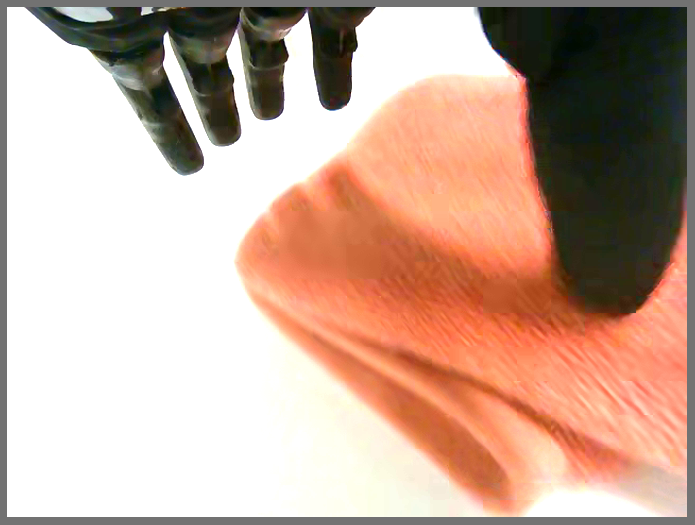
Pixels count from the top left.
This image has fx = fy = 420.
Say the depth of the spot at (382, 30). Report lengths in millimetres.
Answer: 684 mm
